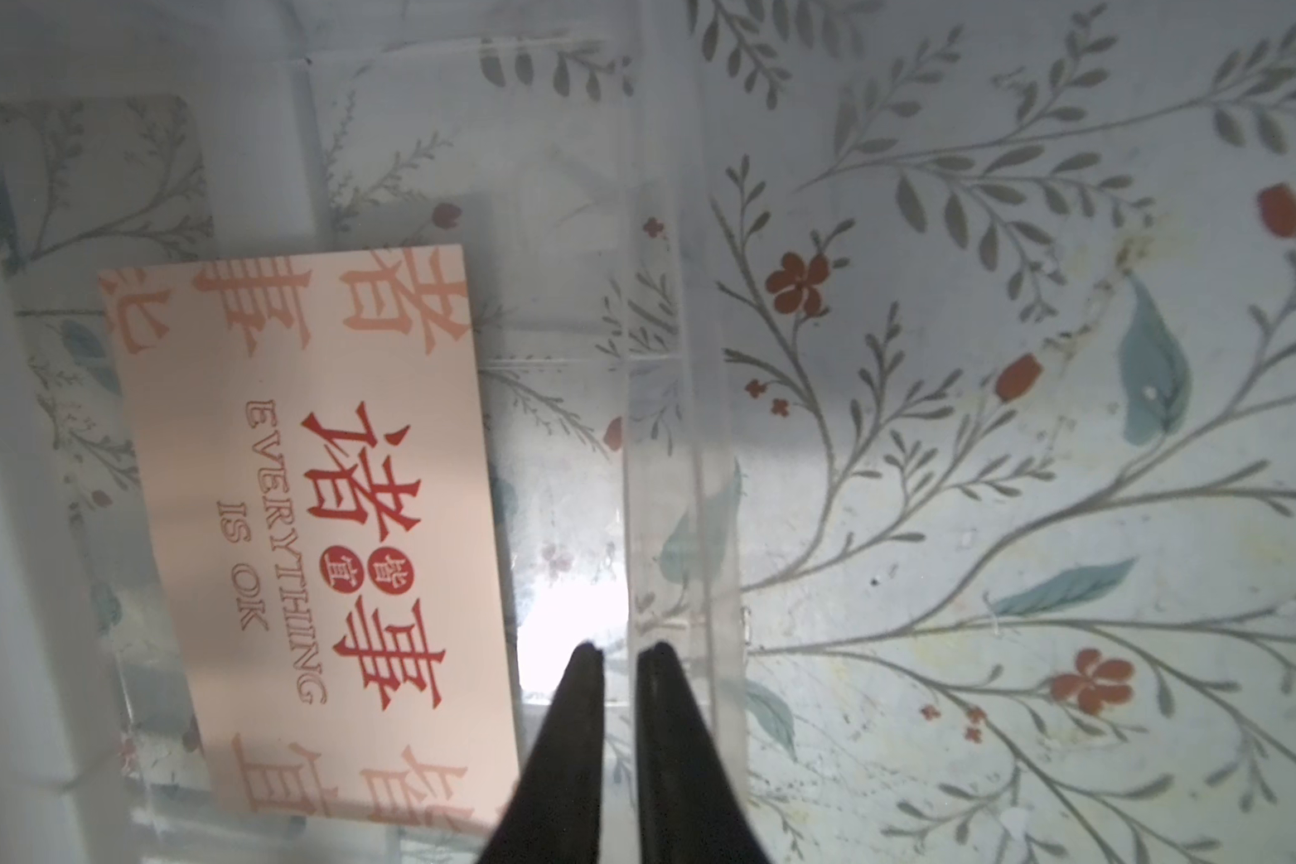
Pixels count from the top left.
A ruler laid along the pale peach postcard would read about 154 mm.
